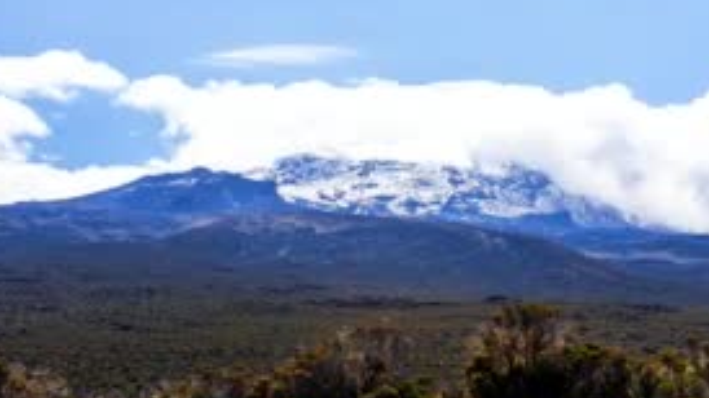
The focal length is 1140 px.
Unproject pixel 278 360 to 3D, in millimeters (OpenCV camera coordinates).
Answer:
(-4250, 9323, 68146)

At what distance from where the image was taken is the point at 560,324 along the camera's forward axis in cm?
4175

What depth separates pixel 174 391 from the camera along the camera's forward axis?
4448cm

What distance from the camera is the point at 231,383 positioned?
138 ft

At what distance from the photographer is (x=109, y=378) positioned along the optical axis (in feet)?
196

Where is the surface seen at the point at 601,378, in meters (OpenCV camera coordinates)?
(8.40, 6.15, 38.49)

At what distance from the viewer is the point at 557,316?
42.1 metres

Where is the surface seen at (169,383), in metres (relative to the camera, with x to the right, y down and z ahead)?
(-7.96, 8.09, 52.60)

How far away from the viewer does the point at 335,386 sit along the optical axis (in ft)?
138

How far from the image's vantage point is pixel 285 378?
41.4m

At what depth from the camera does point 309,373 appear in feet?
137

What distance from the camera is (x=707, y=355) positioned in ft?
154
